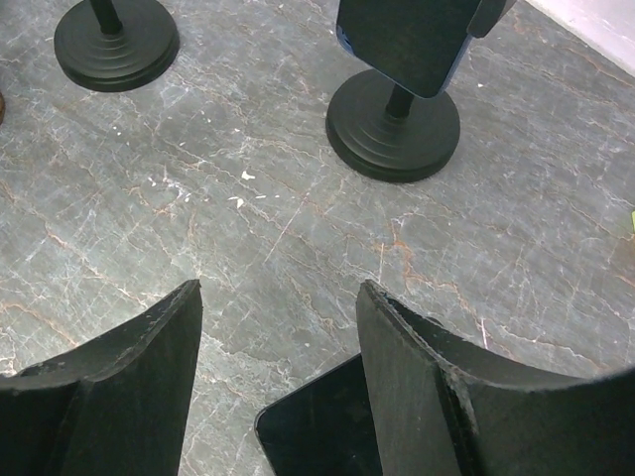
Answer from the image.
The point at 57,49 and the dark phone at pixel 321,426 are 38.9 cm apart.
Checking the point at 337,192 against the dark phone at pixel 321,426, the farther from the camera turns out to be the point at 337,192.
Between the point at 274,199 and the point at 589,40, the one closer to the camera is the point at 274,199.
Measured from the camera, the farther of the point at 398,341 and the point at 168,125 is the point at 168,125.
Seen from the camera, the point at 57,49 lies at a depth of 36.8 cm.
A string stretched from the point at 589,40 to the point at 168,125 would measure 41.3 cm.
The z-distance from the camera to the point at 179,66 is 38.7 cm.
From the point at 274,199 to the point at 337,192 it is 5.2 cm.
